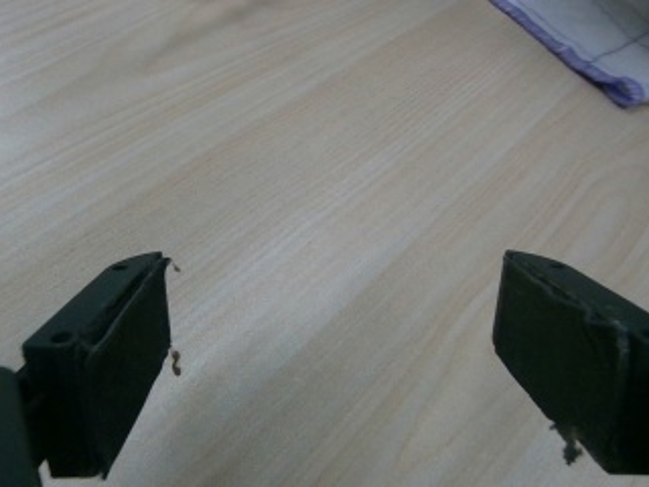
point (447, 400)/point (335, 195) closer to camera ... Point (447, 400)
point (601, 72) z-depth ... 24 centimeters
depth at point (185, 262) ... 14 centimeters
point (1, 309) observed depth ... 12 centimeters
